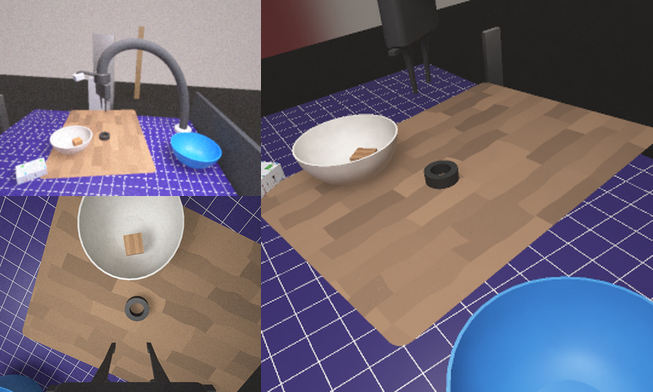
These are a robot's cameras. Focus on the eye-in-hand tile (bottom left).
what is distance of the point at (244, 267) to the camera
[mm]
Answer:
283 mm, roughly.
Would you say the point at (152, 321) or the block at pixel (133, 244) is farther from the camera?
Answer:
I'd go with the point at (152, 321).
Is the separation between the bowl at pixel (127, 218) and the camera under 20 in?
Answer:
Yes.
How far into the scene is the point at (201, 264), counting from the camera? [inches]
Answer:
Close to 11.3 in.
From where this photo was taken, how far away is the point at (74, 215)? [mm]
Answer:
281 mm, roughly.
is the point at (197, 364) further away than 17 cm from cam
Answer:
Yes.
